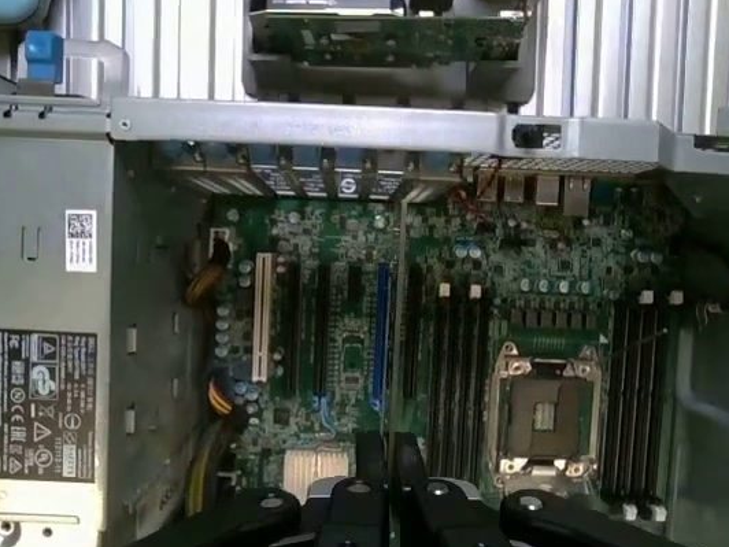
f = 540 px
I'm trying to tell which is farther from the camera, the surface at (126,395) or the surface at (239,41).
The surface at (239,41).
Of the two, the surface at (182,220) and the surface at (588,144), which one is farther back?
The surface at (182,220).
What's farther from the viewpoint: the surface at (599,152) or the surface at (70,0)?
The surface at (70,0).
Estimate the camera's range to the surface at (347,495). Answer in centimeters.
Approx. 10.6 centimeters.
Not the pixel distance, the real one: how far is the surface at (588,144) from the surface at (239,41), in centimeters?
Approx. 26.7 centimeters.
How far would I have to move to get from the surface at (70,0) to the surface at (182,220) in a straight line, in centimeters?
Approx. 20.3 centimeters.
